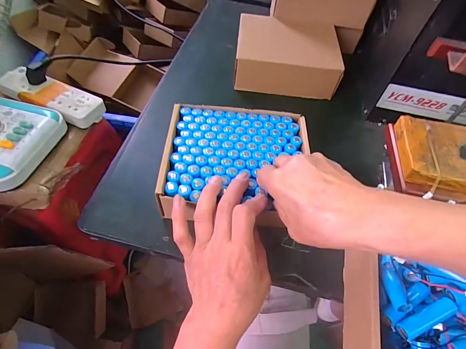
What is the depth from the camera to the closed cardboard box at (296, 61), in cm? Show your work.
Edges: (236, 51), (343, 63)
Actual size across the line of sight ≈ 18.0 cm
Apparent size = √((343 - 236)² + (63 - 51)²) = 108 px
Focal length ≈ 290 px
Distance from the camera = focal length · actual size / apparent size = 290 · 18.0 / 108 = 48.3 cm
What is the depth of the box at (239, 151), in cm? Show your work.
Edges: (163, 152), (310, 152)
Actual size across the line of sight ≈ 17.3 cm
Apparent size = 310 - 163 = 147 px
Distance from the camera = focal length · actual size / apparent size = 290 · 17.3 / 147 = 34.1 cm
